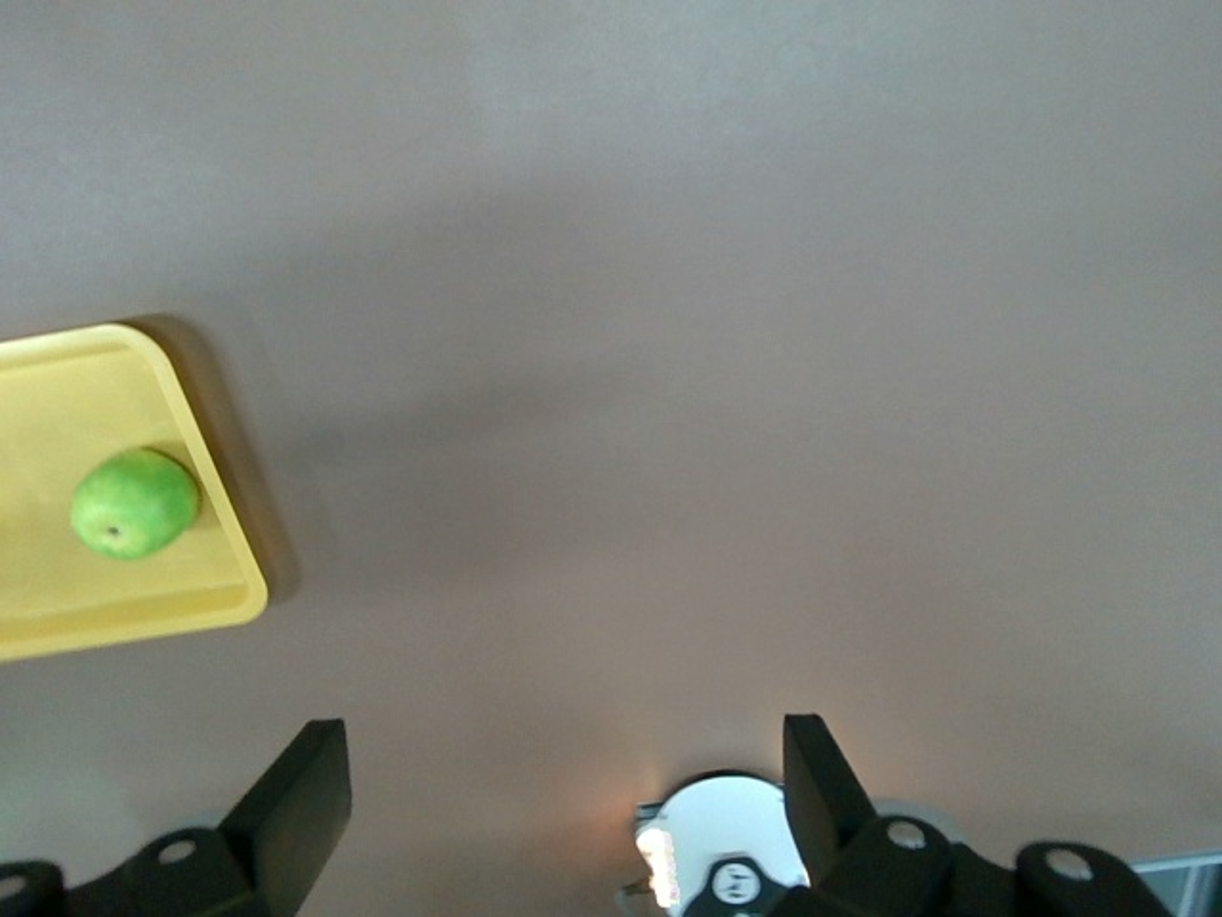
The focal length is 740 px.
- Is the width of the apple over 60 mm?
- Yes
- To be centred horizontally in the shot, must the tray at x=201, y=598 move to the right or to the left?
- Right
